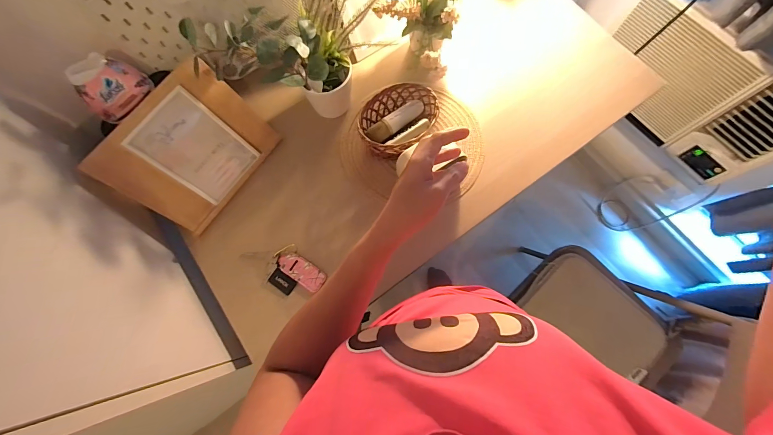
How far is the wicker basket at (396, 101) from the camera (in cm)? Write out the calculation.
Opposite edges: (366, 145), (432, 90)
Actual size ≈ 16.9 cm
Apparent size = √((432 - 366)² + (145 - 90)²) = 86 px
Focal length ≈ 320 px
Depth = focal length × actual size / apparent size = 320 × 16.9 / 86 = 62.9 cm
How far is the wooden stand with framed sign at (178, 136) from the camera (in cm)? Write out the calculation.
Opposite edges: (131, 200), (238, 93)
Actual size ≈ 27.9 cm
Apparent size = √((238 - 131)² + (200 - 93)²) = 151 px
Depth = focal length × actual size / apparent size = 320 × 27.9 / 151 = 59.1 cm
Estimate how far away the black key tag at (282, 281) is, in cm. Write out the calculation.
Opposite edges: (271, 273), (293, 290)
Actual size ≈ 5.2 cm
Apparent size = √((293 - 271)² + (290 - 273)²) = 28 px
Depth = focal length × actual size / apparent size = 320 × 5.2 / 28 = 59.4 cm
